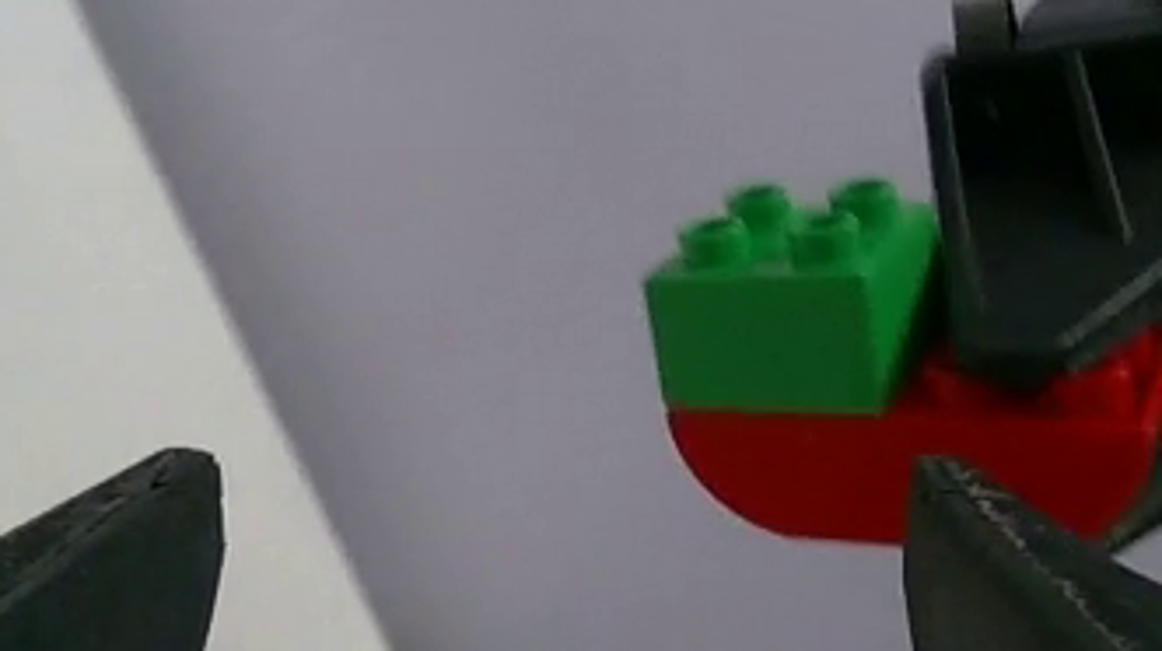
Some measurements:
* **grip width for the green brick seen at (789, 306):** 37 millimetres
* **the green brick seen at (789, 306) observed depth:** 176 millimetres
